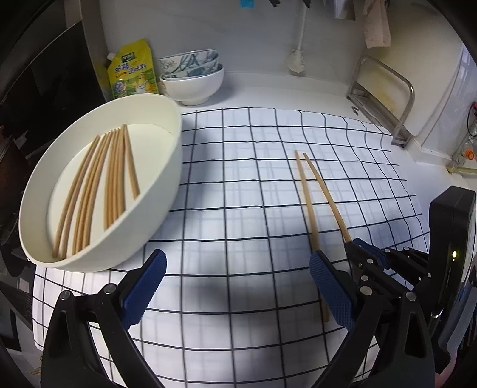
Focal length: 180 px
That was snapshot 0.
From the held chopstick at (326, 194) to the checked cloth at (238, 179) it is 121 mm.
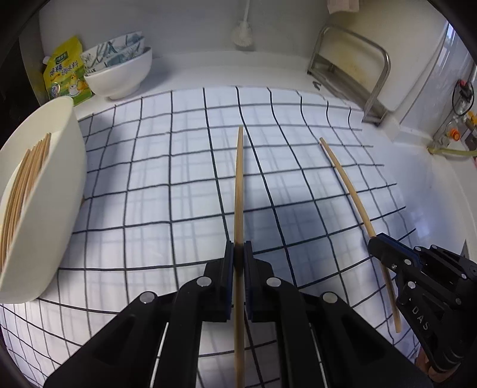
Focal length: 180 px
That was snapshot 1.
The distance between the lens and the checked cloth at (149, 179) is 170 mm.
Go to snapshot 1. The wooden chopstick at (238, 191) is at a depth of 157 mm.
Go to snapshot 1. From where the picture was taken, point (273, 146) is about 208 mm away.
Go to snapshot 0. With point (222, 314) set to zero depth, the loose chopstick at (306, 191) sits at 77 mm.
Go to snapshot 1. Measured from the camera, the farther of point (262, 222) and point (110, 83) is point (110, 83).
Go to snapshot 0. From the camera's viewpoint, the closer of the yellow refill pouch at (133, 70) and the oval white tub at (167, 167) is the oval white tub.
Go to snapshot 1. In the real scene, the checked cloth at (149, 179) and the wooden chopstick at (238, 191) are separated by 93 mm, point to point.
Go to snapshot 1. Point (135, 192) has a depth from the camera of 161 mm.
